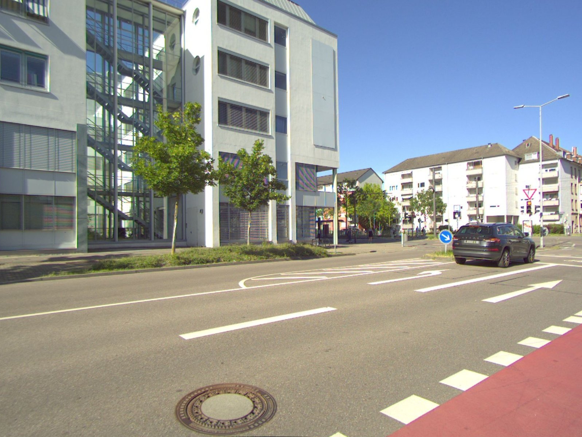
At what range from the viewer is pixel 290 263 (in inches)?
592

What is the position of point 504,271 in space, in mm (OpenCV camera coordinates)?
(6768, 1632, 11781)

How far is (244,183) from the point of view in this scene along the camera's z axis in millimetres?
22096

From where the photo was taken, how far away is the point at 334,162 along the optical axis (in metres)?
33.3

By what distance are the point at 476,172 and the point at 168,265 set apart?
7714cm

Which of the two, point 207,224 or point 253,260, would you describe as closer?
point 253,260

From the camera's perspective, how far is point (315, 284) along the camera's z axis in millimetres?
9151

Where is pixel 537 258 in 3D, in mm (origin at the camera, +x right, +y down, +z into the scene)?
(10661, 1665, 16162)

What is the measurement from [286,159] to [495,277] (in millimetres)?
21023

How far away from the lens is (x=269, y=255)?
713 inches

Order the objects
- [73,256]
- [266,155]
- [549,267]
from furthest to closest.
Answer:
[266,155] → [73,256] → [549,267]

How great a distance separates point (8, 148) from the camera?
57.0 ft

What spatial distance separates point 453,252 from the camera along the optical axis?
1467 centimetres

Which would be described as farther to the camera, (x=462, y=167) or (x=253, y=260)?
(x=462, y=167)

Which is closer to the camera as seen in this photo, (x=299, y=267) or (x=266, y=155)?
(x=299, y=267)

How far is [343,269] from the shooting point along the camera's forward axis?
1223 centimetres

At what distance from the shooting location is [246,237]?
73.6 ft

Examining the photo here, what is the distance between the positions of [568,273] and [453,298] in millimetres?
6381

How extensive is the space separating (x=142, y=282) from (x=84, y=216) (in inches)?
495

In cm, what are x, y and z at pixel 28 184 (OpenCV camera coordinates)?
(-1372, -168, 1793)

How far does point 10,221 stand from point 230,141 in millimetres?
14158

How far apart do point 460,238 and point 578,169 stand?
295 feet

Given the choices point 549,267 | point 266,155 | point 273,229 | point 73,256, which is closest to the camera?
point 549,267
